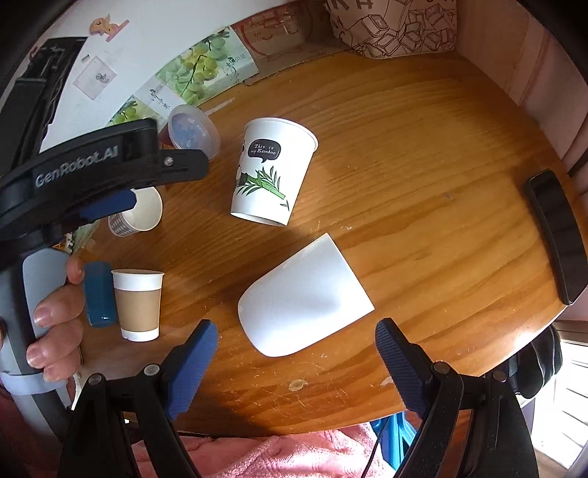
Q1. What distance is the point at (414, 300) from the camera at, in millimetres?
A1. 170 mm.

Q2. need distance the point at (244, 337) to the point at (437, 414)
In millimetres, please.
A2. Around 191 mm, point to point.

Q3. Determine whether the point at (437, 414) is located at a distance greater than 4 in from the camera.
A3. No.

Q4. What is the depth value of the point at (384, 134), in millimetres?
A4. It's about 201 mm away.

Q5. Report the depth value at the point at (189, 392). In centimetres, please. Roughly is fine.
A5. 8 cm.

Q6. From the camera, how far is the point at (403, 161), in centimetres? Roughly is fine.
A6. Close to 19 cm.

